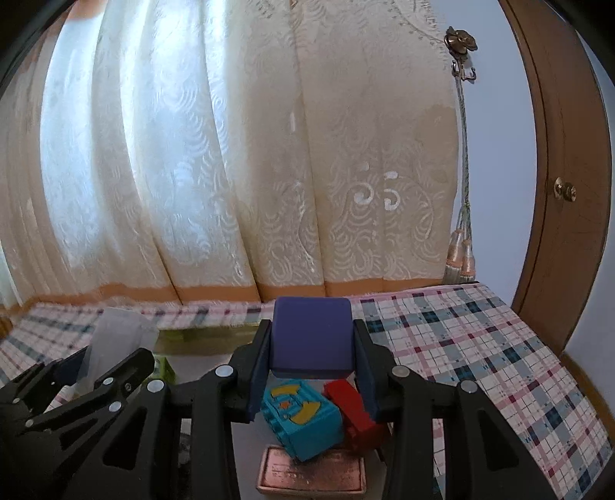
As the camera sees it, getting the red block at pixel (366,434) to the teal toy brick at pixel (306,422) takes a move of 39 mm to the left, 10 mm up and 5 mm forward.
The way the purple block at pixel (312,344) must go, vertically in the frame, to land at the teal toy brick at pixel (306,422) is down.
